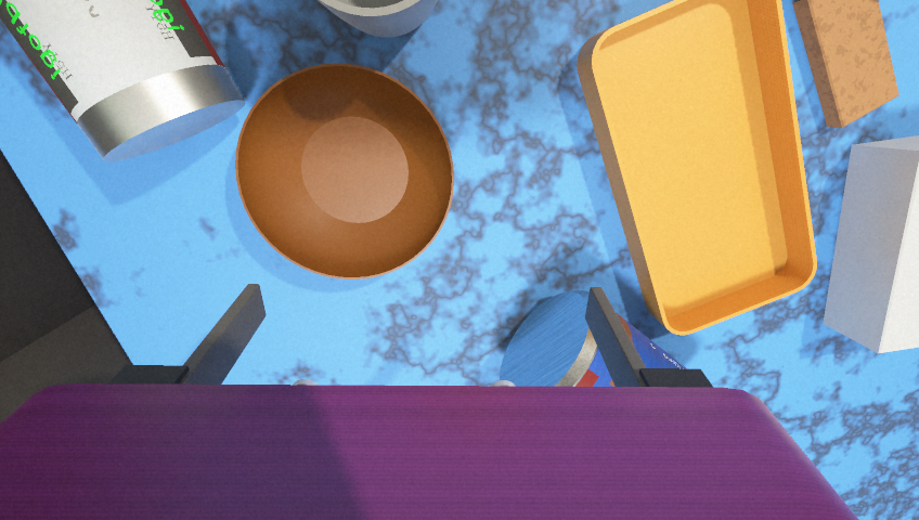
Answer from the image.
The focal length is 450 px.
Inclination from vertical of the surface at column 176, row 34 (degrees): 28 deg
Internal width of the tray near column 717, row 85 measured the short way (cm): 8.6 cm
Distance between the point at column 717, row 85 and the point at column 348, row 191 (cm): 19.9 cm
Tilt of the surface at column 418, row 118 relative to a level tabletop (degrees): 54 deg
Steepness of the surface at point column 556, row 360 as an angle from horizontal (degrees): 90 deg
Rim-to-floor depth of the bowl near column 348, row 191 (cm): 2.7 cm
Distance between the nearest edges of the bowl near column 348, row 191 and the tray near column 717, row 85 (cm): 7.5 cm
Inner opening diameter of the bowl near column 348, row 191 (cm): 9.6 cm
